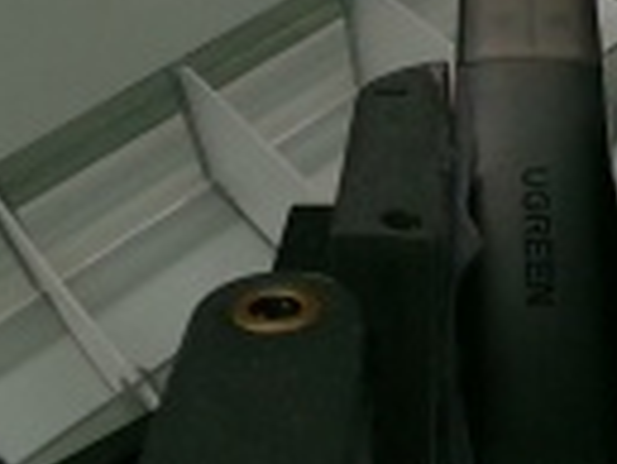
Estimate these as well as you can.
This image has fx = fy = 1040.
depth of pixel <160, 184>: 10.5 inches
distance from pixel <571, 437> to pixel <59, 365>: 6.9 inches
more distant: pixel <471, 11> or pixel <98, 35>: pixel <98, 35>
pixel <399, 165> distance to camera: 3.4 inches
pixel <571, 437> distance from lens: 3.3 inches
